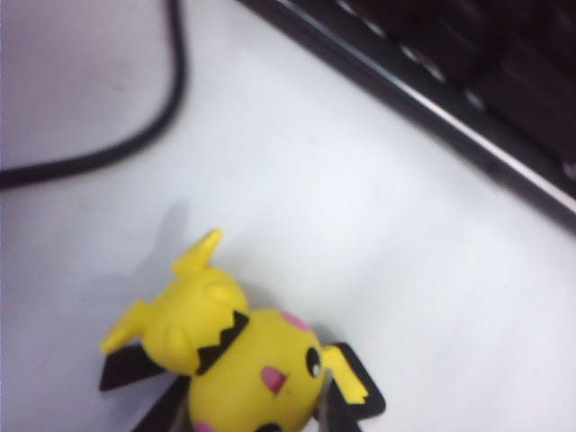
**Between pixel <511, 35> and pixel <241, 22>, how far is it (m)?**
roughly 0.074 m

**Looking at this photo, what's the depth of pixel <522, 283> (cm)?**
roughly 14.8 cm

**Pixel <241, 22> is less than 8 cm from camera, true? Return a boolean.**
false

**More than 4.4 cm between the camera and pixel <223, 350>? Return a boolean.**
true

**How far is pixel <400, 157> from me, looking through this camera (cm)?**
roughly 13.3 cm

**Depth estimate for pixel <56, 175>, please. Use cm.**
roughly 9.6 cm

